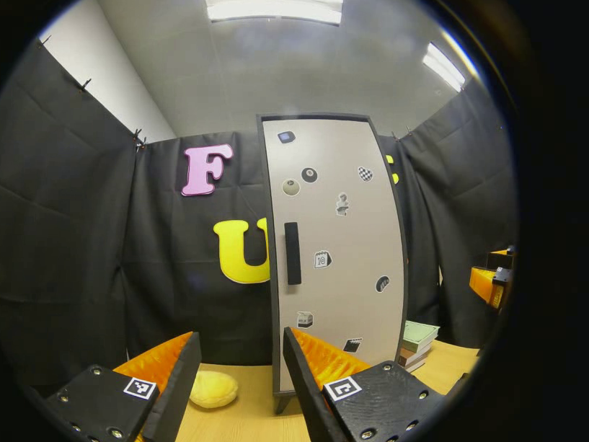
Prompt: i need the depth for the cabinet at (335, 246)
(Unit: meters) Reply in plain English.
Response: The cabinet at (335, 246) sits 0.597 m from the camera.

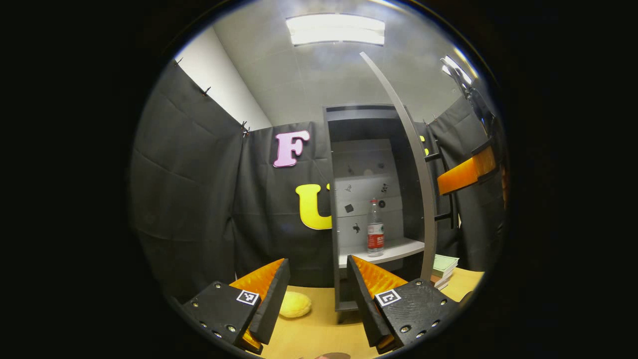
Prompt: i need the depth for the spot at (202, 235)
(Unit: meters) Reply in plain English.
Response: The spot at (202, 235) sits 0.854 m from the camera.

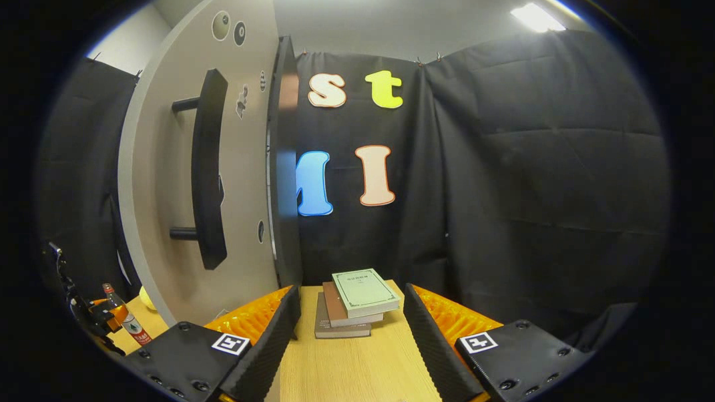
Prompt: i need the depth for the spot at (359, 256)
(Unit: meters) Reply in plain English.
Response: The spot at (359, 256) sits 0.895 m from the camera.

